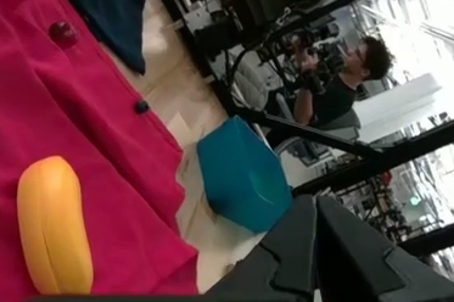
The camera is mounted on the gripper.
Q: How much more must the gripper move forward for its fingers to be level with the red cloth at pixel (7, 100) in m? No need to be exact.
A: around 0.16 metres
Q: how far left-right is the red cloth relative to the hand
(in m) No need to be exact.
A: left: 0.19 metres
